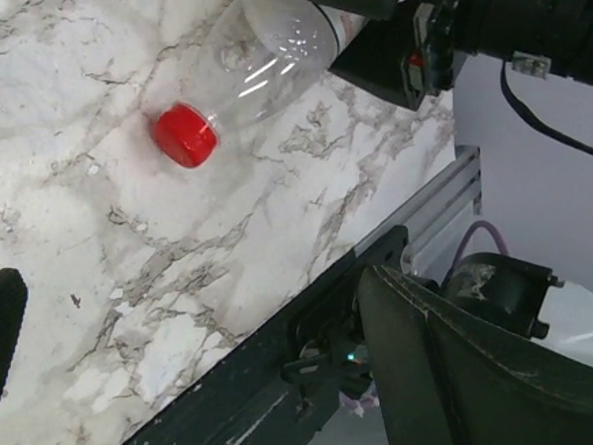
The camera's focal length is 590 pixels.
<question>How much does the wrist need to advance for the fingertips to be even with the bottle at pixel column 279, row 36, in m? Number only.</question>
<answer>0.228</answer>
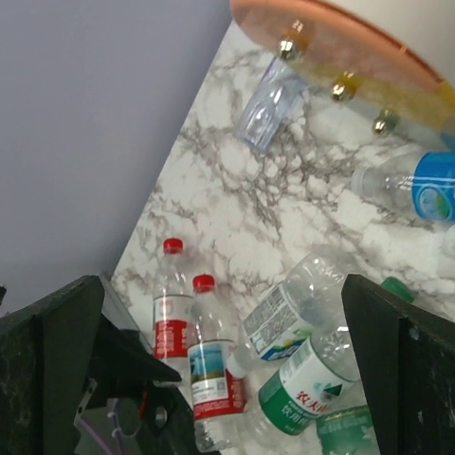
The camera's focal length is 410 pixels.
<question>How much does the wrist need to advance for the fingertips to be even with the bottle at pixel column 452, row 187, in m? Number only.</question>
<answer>0.167</answer>
